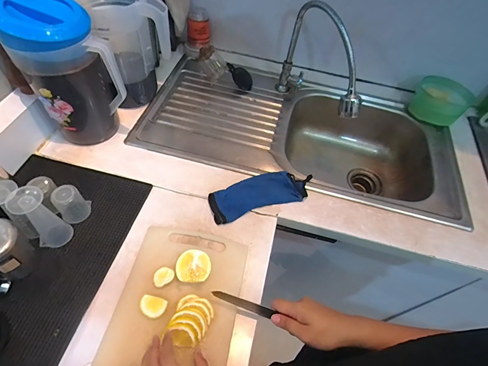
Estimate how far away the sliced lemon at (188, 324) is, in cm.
49.3
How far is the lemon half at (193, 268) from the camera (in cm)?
55.0
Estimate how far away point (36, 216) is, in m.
0.503
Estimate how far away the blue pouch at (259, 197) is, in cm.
66.6
